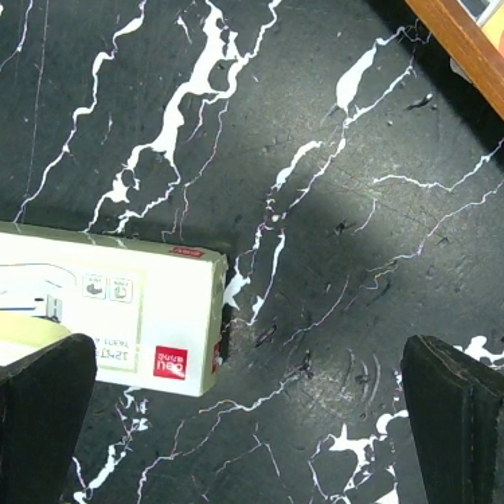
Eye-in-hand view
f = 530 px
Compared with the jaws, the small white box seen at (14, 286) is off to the left.
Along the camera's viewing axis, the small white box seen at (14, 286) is 20.1 cm out.
